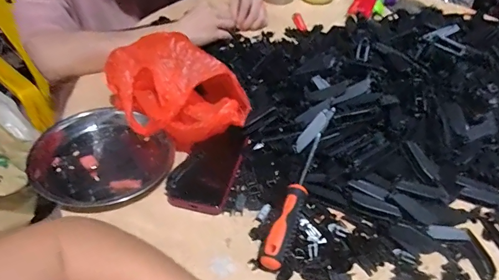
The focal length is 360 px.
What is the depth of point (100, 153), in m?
0.478
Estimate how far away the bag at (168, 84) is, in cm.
50.5
